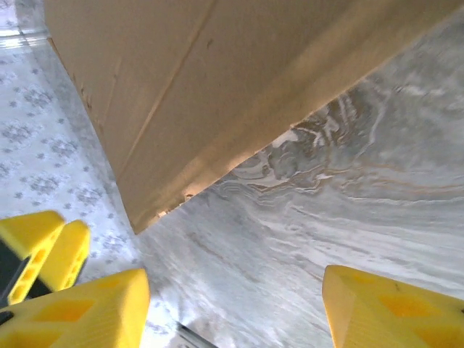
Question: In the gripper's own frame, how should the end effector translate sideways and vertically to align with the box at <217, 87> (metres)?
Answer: 0.006 metres left and 0.057 metres up

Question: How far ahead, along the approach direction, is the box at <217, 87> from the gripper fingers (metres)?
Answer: 0.038 metres

